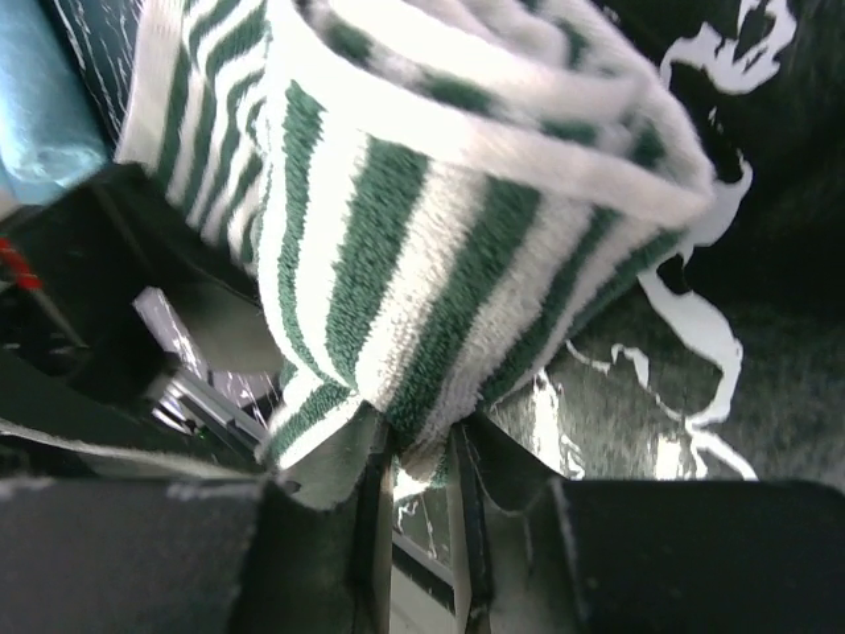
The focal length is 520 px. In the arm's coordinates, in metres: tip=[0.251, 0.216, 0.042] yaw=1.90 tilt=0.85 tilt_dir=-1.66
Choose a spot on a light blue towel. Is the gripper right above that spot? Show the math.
Light blue towel: at (50, 141)
Going straight down, the gripper lands at: (499, 342)
Error right in the image: about -0.363 m
Error up in the image: about 0.016 m
Image right, in the arm's axes = (cos(yaw), sin(yaw)) = (cos(1.90), sin(1.90)) = (-0.323, 0.946)
Image up, in the arm's axes = (-sin(yaw), cos(yaw)) = (-0.946, -0.323)
Move = error right * image right + error up * image up = -0.363 * (-0.323, 0.946) + 0.016 * (-0.946, -0.323) = (0.102, -0.349) m
Goal = tip + move = (0.251, 0.216) + (0.102, -0.349) = (0.353, -0.133) m
Length of the move = sqrt(0.102^2 + (-0.349)^2) = 0.364 m
Lined up (within 0.02 m)? 0.364 >= 0.02, so no
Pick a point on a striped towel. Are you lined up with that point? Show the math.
Striped towel: at (441, 178)
Going straight down, the gripper lands at: (499, 342)
Error right in the image: about 0.030 m, ignoring height (the point only appears left of the landing spot because of the viewpoint)
Error up in the image: about 0.072 m
Image right, in the arm's axes = (cos(yaw), sin(yaw)) = (cos(1.90), sin(1.90)) = (-0.323, 0.946)
Image up, in the arm's axes = (-sin(yaw), cos(yaw)) = (-0.946, -0.323)
Move = error right * image right + error up * image up = 0.030 * (-0.323, 0.946) + 0.072 * (-0.946, -0.323) = (-0.078, 0.005) m
Goal = tip + move = (0.251, 0.216) + (-0.078, 0.005) = (0.173, 0.221) m
Length of the move = sqrt((-0.078)^2 + 0.005^2) = 0.078 m
Lined up (within 0.02 m)? 0.078 >= 0.02, so no
